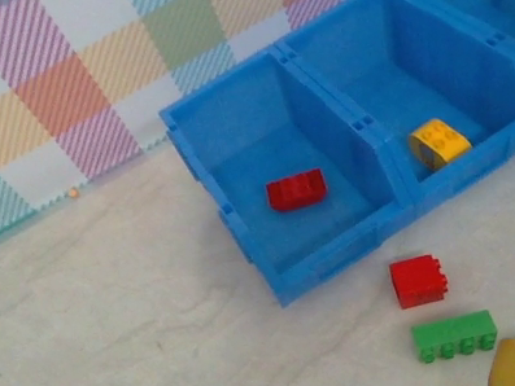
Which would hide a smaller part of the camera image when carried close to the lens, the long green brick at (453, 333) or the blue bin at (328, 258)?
The long green brick
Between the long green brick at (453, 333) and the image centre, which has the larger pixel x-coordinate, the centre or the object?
The object
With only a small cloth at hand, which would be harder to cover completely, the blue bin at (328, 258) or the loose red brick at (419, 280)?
The blue bin
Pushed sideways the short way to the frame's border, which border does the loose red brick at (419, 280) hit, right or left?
Right
